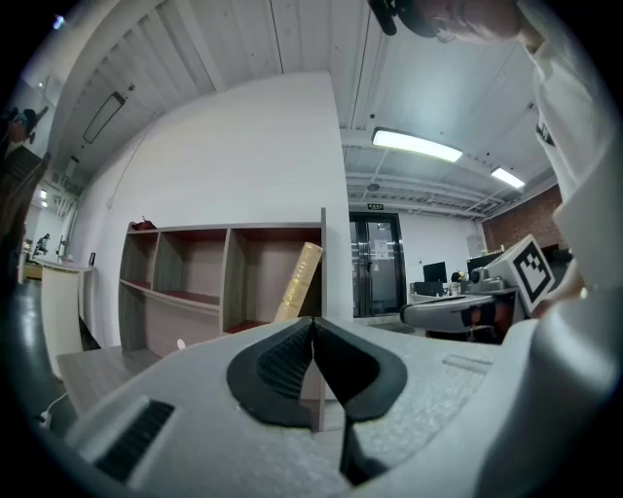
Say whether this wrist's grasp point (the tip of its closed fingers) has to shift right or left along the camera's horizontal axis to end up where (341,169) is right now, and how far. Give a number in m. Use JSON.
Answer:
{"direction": "right", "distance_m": 0.109}

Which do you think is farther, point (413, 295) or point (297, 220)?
point (413, 295)

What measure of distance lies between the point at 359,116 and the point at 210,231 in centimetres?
194.0

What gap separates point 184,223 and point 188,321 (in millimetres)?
413

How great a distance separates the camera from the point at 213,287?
0.450 meters

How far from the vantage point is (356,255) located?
328.7 centimetres

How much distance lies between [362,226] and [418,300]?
2110 mm

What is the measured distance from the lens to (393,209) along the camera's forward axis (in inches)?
134.70

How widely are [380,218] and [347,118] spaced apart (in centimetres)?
257.9

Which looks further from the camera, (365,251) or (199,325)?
(365,251)

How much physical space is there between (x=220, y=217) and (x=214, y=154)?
16.02 inches

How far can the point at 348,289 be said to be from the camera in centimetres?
44.5

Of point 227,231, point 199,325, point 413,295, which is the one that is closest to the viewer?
point 227,231

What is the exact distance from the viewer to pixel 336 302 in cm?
43.6

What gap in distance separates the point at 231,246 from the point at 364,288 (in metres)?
3.222

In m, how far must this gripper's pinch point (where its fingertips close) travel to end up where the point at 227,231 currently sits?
0.357

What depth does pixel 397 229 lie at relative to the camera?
332.0cm

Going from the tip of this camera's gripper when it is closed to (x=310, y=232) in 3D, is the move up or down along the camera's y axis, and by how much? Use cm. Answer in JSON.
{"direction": "up", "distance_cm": 9.0}

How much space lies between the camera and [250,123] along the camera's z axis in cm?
65.7

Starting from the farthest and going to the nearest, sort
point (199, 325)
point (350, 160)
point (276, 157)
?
1. point (350, 160)
2. point (276, 157)
3. point (199, 325)

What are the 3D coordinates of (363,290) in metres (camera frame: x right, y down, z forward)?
(1.146, 0.984, 3.109)

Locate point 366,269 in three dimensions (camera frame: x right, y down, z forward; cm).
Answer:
(123.5, 53.7, 320.9)

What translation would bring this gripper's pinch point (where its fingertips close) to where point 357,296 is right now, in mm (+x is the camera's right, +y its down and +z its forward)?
(1000, 1053, 2977)

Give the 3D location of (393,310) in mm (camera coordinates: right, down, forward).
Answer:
(1872, 1484, 2970)

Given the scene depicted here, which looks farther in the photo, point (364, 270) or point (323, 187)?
point (364, 270)

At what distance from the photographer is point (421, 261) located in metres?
3.094

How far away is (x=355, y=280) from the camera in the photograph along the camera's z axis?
316.6cm
